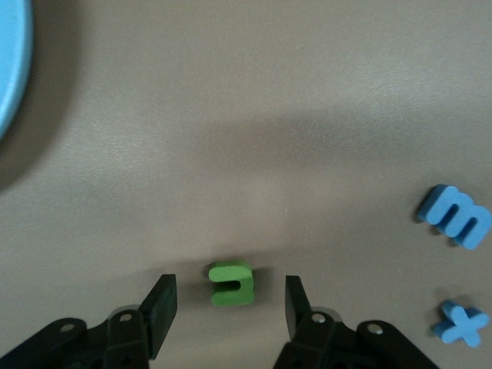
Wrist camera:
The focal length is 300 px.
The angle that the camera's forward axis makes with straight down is 8°.
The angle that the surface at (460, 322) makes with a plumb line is 88°.
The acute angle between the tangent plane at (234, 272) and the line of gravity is 84°.
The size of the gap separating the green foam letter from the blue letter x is 113 millimetres.
